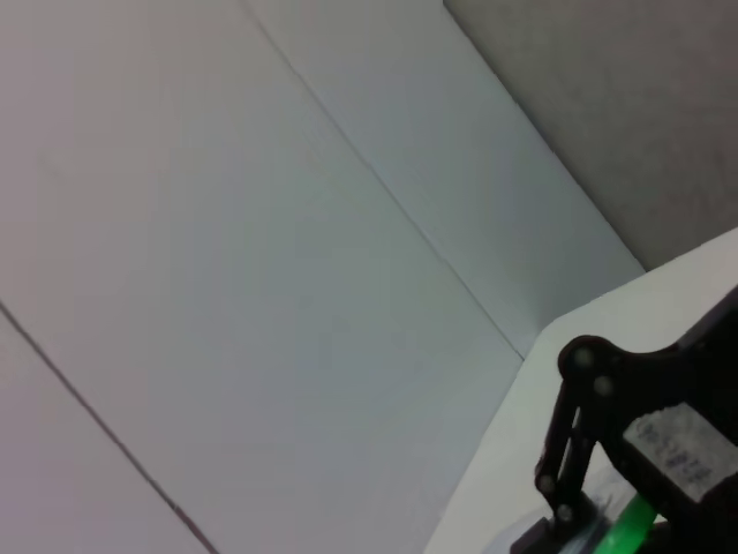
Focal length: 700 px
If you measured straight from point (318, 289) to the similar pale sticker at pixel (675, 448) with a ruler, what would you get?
433mm.
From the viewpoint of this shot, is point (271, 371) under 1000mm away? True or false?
True.
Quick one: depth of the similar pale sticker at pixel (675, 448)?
172mm.
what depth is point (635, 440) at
173mm.
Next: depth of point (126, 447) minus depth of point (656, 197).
-442mm.
